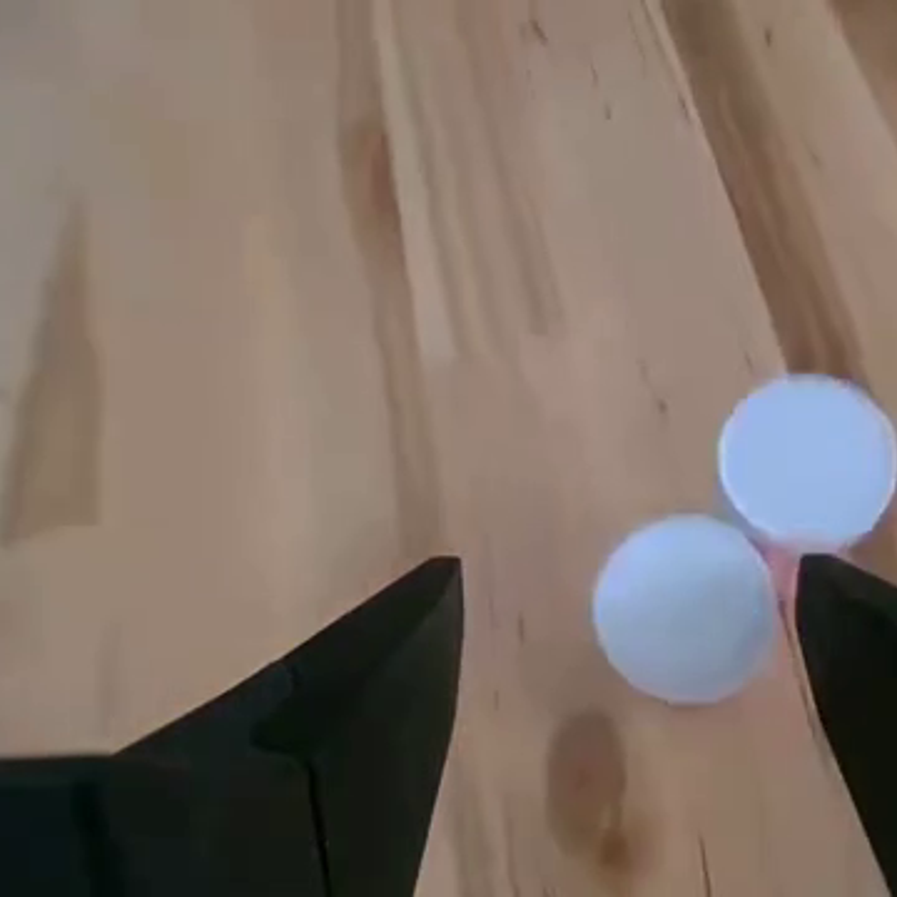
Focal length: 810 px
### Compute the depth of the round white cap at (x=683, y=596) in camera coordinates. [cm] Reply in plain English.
The distance between the lens and the round white cap at (x=683, y=596) is 11.6 cm.

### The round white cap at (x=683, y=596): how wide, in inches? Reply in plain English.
From the image, the width of the round white cap at (x=683, y=596) is estimated at 1.0 in.

